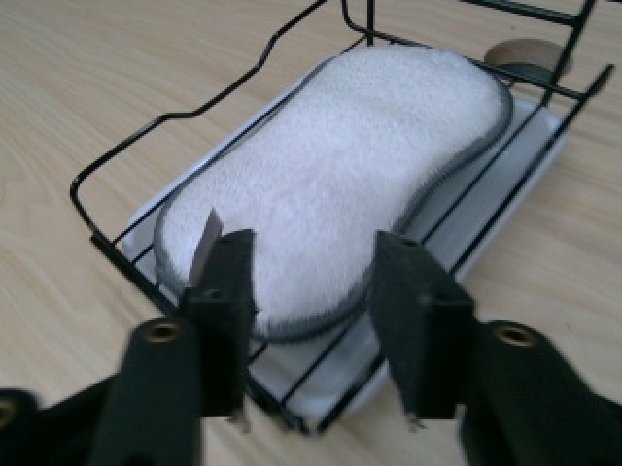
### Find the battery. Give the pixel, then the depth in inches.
not in this picture

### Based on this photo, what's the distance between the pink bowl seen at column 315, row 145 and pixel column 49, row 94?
no pink bowl in view

